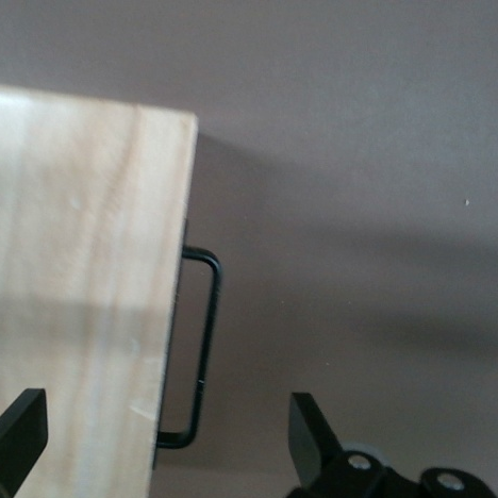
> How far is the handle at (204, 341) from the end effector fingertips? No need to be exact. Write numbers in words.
sixteen centimetres
